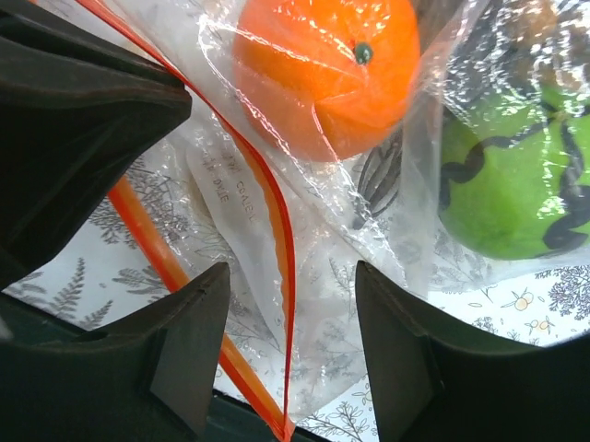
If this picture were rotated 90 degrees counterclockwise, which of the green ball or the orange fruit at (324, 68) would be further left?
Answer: the orange fruit
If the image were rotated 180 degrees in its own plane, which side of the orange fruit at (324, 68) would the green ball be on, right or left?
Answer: left
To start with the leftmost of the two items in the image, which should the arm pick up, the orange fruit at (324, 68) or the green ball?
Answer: the orange fruit
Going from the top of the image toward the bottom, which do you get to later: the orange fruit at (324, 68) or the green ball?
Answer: the green ball
